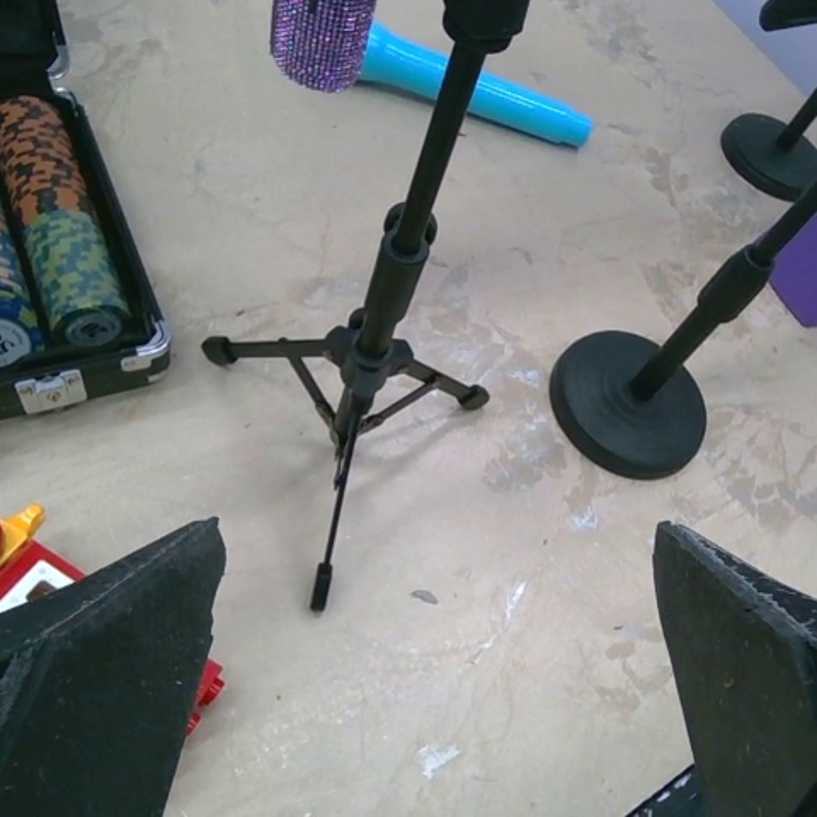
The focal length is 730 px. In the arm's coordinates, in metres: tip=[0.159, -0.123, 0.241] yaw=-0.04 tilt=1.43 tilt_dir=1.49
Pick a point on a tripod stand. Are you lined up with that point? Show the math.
Tripod stand: at (363, 349)
Spot straight below the gripper: (313, 735)
Offset right in the picture ≈ -0.006 m, after correcting for the viewing angle (in raw pixels, the point is right of the landing spot)
Offset up in the picture ≈ 0.145 m
Picture right, in the arm's axes = (cos(yaw), sin(yaw)) = (cos(-0.04), sin(-0.04)) = (0.999, -0.040)
Picture up, in the arm's axes = (-sin(yaw), cos(yaw)) = (0.040, 0.999)
Move = offset right × picture right + offset up × picture up = -0.006 × (0.999, -0.040) + 0.145 × (0.040, 0.999) = (0.000, 0.145) m
Goal = tip + move = (0.159, -0.123) + (0.000, 0.145) = (0.159, 0.022) m
Distance to move = √(0.000² + 0.145²) = 0.145 m
Lined up (within 0.02 m)? 0.145 ≥ 0.02, so no
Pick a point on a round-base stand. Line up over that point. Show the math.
Round-base stand: at (639, 434)
Spot straight below the gripper: (313, 735)
Offset right in the picture ≈ 0.181 m
Offset up in the picture ≈ 0.184 m
Picture right, in the arm's axes = (cos(yaw), sin(yaw)) = (cos(-0.04), sin(-0.04)) = (0.999, -0.040)
Picture up, in the arm's axes = (-sin(yaw), cos(yaw)) = (0.040, 0.999)
Move = offset right × picture right + offset up × picture up = 0.181 × (0.999, -0.040) + 0.184 × (0.040, 0.999) = (0.188, 0.177) m
Goal = tip + move = (0.159, -0.123) + (0.188, 0.177) = (0.347, 0.054) m
Distance to move = √(0.188² + 0.177²) = 0.258 m
Lined up already (within 0.02 m)? 0.258 ≥ 0.02, so no
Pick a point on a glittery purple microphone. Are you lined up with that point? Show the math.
Glittery purple microphone: at (324, 55)
Spot straight below the gripper: (313, 735)
Offset right in the picture ≈ -0.043 m
Offset up in the picture ≈ 0.215 m
Picture right, in the arm's axes = (cos(yaw), sin(yaw)) = (cos(-0.04), sin(-0.04)) = (0.999, -0.040)
Picture up, in the arm's axes = (-sin(yaw), cos(yaw)) = (0.040, 0.999)
Move = offset right × picture right + offset up × picture up = -0.043 × (0.999, -0.040) + 0.215 × (0.040, 0.999) = (-0.034, 0.217) m
Goal = tip + move = (0.159, -0.123) + (-0.034, 0.217) = (0.125, 0.094) m
Distance to move = √((-0.034)² + 0.217²) = 0.220 m
Lined up (within 0.02 m)? 0.220 ≥ 0.02, so no
